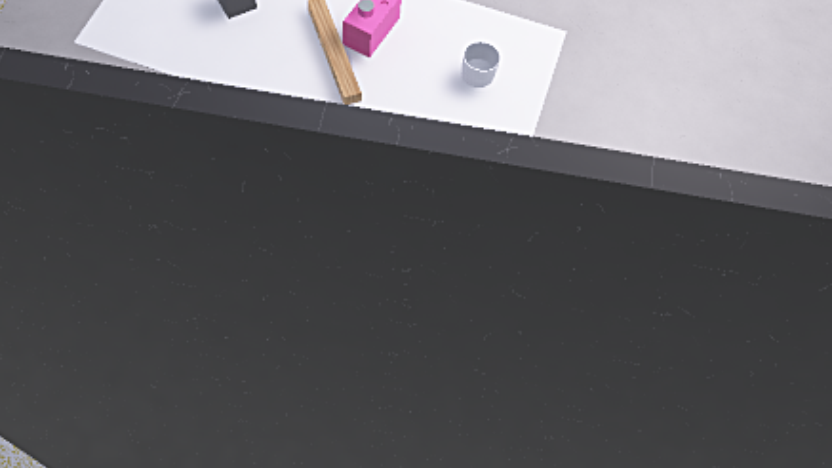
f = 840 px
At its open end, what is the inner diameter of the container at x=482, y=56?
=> 5 centimeters
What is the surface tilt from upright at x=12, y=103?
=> 0°
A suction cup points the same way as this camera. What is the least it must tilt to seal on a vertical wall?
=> 63°
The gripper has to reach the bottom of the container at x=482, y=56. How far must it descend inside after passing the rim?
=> 3 centimeters
